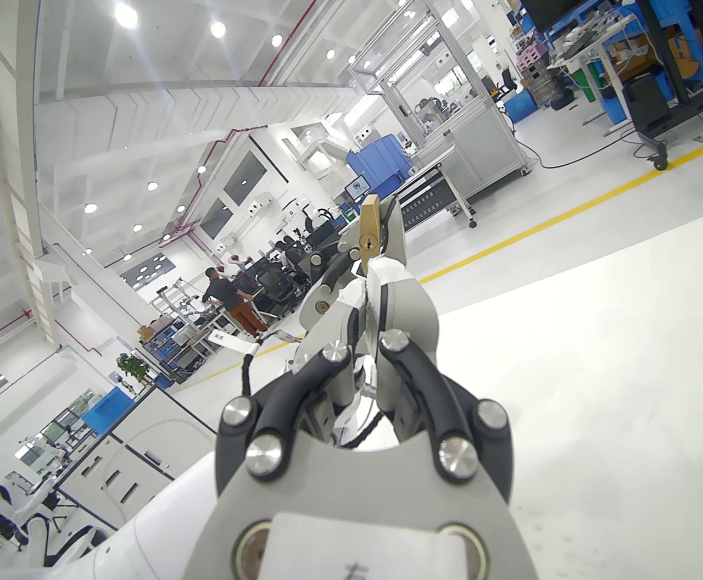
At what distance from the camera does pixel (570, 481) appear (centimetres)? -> 26.2cm.
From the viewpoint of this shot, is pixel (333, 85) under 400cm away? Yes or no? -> No.
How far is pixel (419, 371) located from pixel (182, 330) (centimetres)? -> 640.7cm.
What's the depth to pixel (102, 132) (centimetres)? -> 323.9cm.
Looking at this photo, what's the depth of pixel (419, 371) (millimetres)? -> 79mm.
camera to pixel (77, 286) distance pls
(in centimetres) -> 426.5cm.
